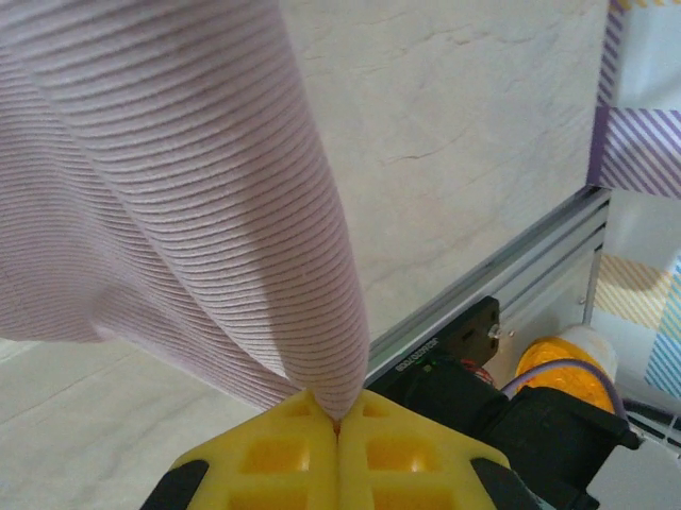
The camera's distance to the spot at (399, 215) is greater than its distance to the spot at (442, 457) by 20.8 centimeters.
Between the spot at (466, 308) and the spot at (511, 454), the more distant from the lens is the spot at (466, 308).
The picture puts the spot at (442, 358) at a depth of 33.8 centimeters.
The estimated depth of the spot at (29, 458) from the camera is 18.1 centimeters.
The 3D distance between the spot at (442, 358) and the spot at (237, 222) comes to 29.7 centimeters.
